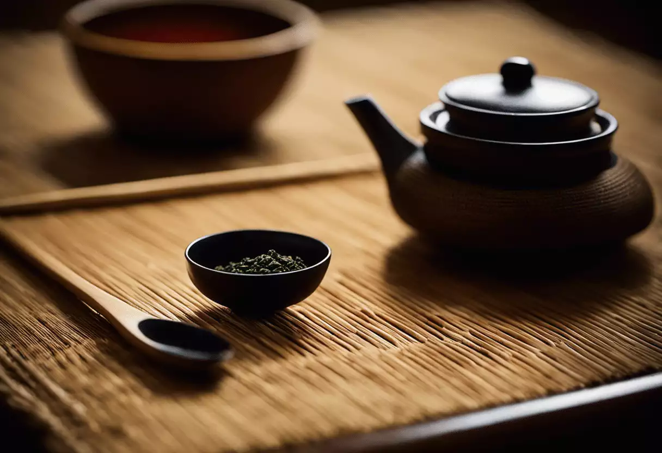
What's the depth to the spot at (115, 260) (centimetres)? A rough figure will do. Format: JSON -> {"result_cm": 68}
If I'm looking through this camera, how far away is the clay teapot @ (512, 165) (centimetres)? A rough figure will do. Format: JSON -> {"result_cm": 64}
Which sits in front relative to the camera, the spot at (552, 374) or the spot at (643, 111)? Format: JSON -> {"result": "spot at (552, 374)"}
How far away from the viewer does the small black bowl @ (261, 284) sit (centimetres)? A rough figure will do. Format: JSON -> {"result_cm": 59}
